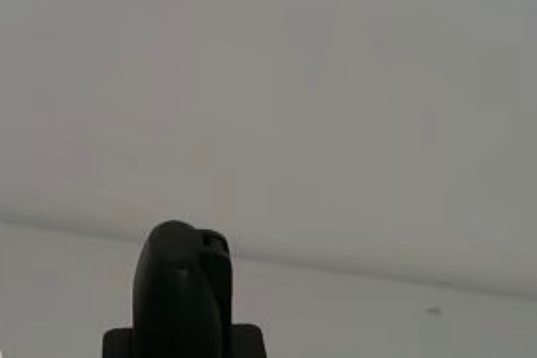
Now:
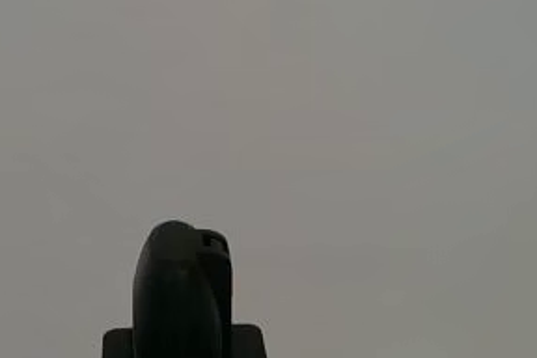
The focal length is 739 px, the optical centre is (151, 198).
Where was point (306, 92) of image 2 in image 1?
out of view
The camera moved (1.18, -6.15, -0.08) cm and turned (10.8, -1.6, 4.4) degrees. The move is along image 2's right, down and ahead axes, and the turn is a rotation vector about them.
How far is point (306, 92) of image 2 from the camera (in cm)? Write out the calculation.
Same point in image 1: out of view, so can't triangulate
Depth by eye: about 43.3 cm
